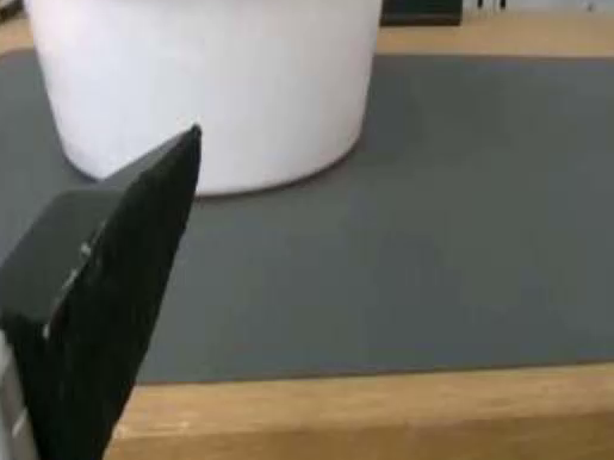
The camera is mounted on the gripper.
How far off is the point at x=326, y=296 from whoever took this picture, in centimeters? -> 25.8
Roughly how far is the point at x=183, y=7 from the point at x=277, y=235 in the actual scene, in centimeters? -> 9.4
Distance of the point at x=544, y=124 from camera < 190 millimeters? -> No
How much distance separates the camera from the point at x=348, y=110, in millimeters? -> 347
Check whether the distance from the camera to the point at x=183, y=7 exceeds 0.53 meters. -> No
